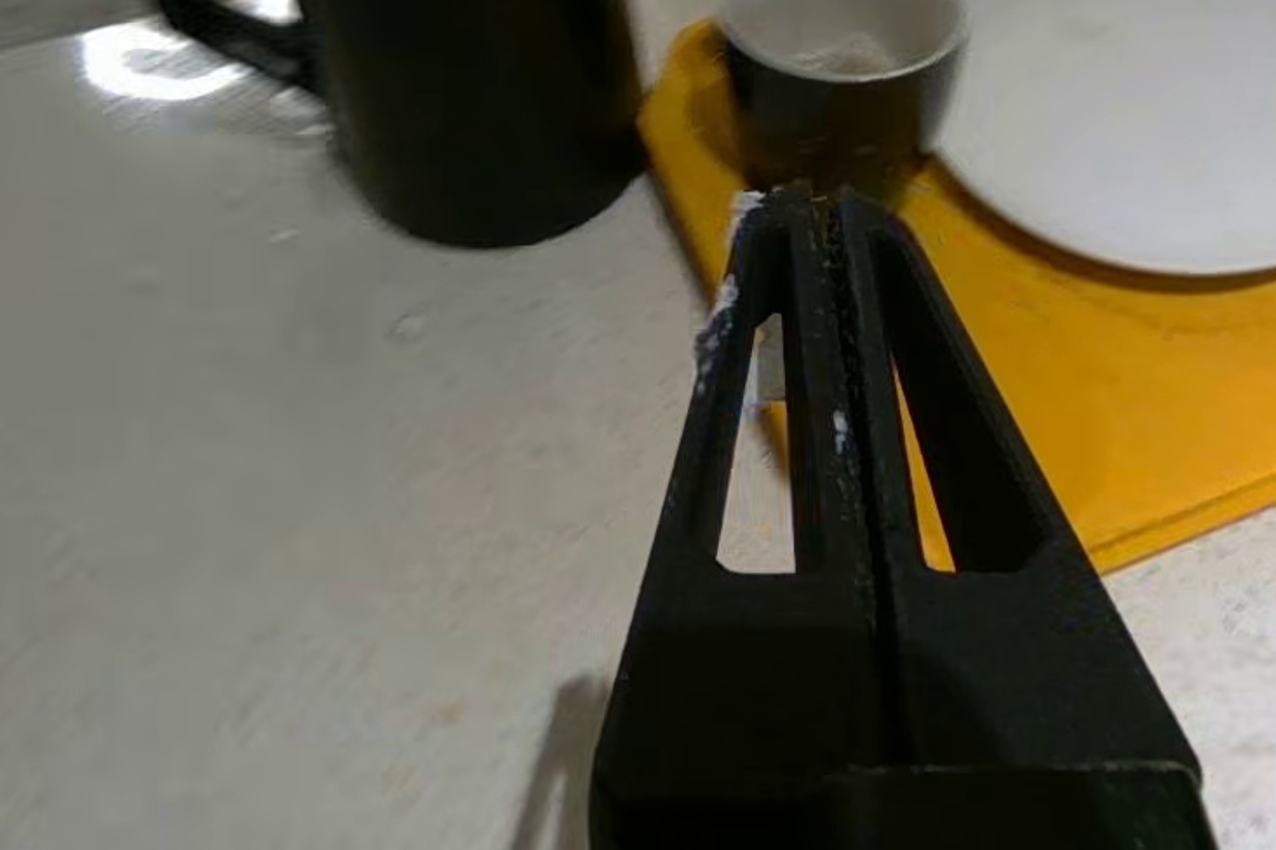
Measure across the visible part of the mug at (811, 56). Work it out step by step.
Actual size ≈ 8.1 cm
Edge pixels: (722, 51), (956, 66)
Apparent size = √((956 - 722)² + (66 - 51)²) = 234 px
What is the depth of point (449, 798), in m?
0.332
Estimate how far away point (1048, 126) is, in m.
0.489
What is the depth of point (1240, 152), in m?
0.480
